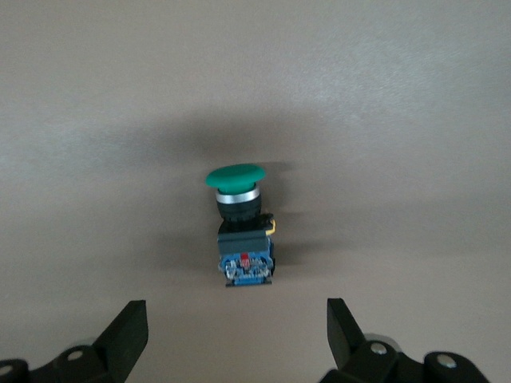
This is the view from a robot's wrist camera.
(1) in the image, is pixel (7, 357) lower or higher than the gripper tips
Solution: lower
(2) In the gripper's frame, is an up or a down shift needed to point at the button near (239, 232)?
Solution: up
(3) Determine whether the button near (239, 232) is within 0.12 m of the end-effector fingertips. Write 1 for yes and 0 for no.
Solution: 1
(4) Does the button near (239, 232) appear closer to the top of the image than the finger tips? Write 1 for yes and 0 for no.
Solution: 1
